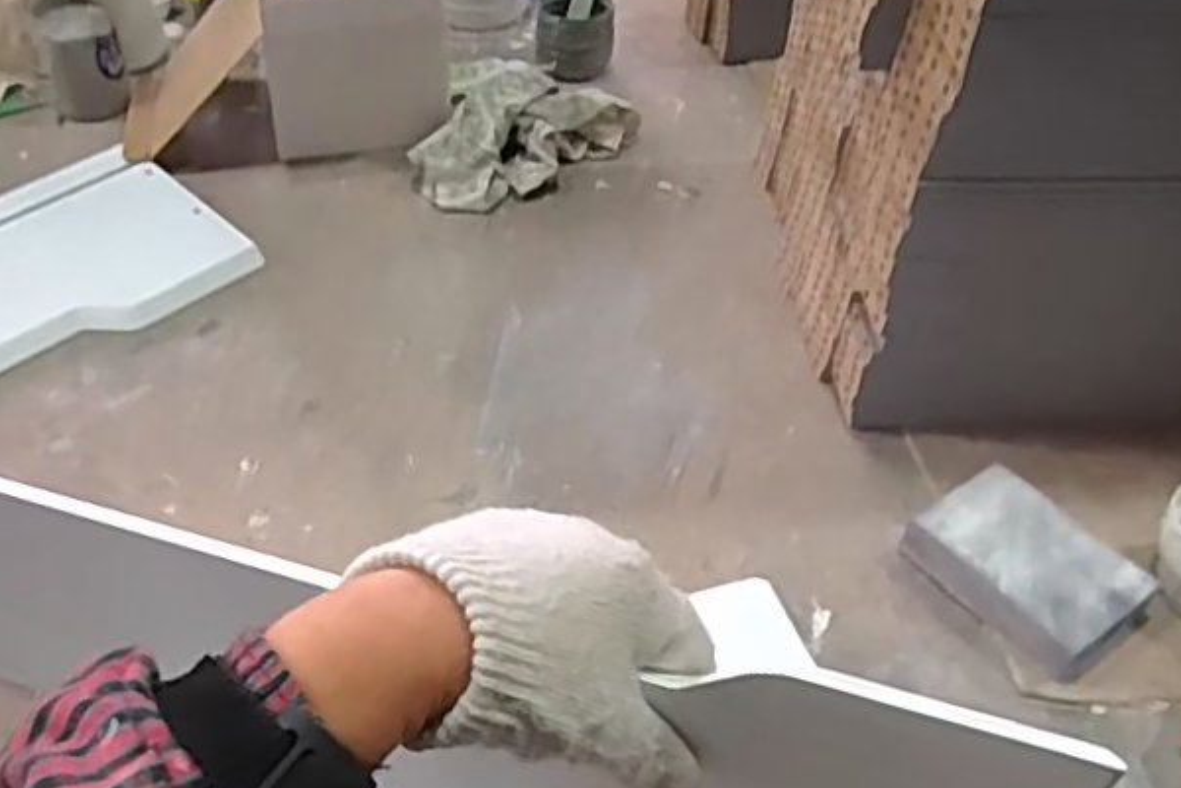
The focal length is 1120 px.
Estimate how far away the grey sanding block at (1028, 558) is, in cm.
56.4
